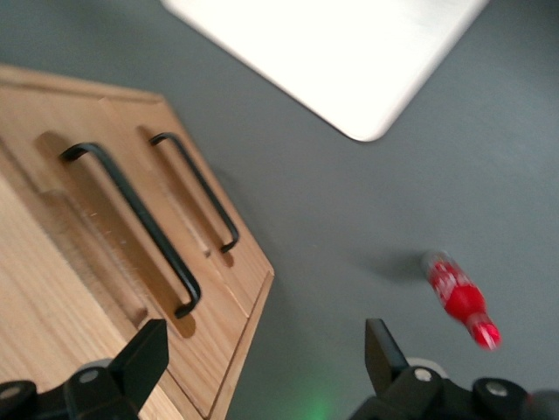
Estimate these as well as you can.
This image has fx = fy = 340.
<question>If the small red bottle at column 460, row 297 were moved to exactly where the handle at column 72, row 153 is, would it look smaller in the photo?</question>
<answer>No.</answer>
<question>If this photo were mirrored left-to-right, would the small red bottle at column 460, row 297 then appear to the right of the handle?</question>
<answer>No.</answer>
<question>If a lamp at the camera lit two equally pale objects, which would get more light, the handle or the small red bottle at column 460, row 297?</question>
<answer>The handle.</answer>
<question>From the camera's view, which of the two is not the leftmost: the small red bottle at column 460, row 297 or the handle?</question>
<answer>The small red bottle.</answer>
